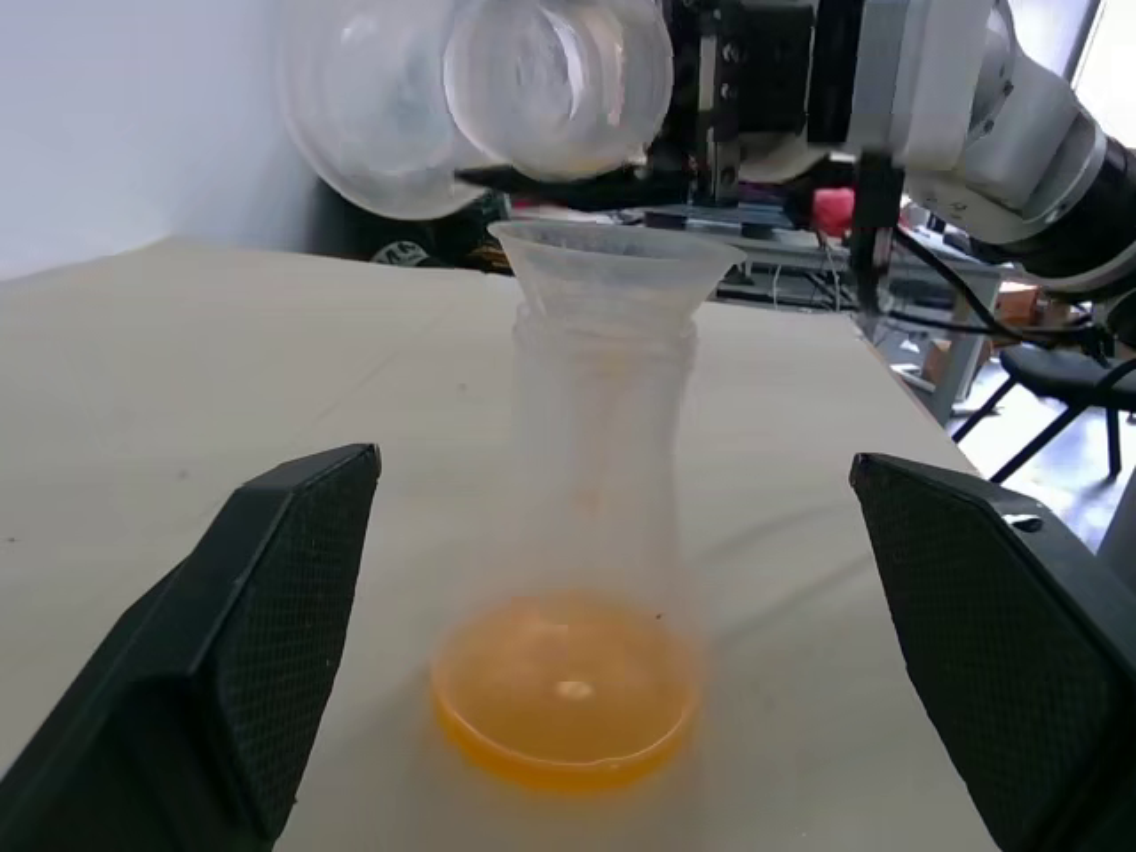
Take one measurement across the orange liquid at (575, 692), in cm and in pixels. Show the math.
Physical size ≈ 8.5 cm
Opposite edges: (433, 692), (696, 692)
Size in the image = 696 − 433 = 263 px
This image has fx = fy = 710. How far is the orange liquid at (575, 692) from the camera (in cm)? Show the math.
Depth = focal length × physical size / size in the image = 710 × 8.5 / 263 = 22.9 cm
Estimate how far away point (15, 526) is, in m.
0.285
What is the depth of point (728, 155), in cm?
20.3
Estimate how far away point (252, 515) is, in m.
0.071
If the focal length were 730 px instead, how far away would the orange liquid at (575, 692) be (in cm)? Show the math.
Depth = focal length × physical size / size in the image = 730 × 8.5 / 263 = 23.6 cm
